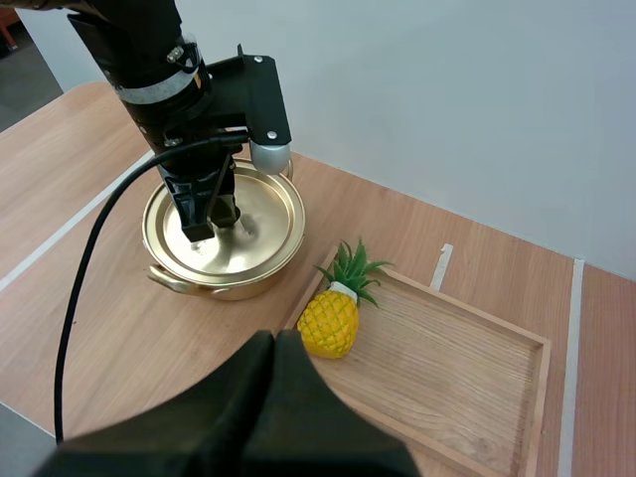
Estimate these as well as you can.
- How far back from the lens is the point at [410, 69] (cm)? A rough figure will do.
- 41 centimeters
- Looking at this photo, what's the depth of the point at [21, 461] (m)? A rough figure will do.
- 0.86 meters
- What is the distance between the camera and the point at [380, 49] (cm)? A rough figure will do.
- 41 centimeters
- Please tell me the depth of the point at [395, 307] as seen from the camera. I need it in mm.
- 434 millimeters
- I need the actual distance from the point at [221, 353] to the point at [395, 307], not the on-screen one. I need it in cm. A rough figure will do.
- 20 centimeters
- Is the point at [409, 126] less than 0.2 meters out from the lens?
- no
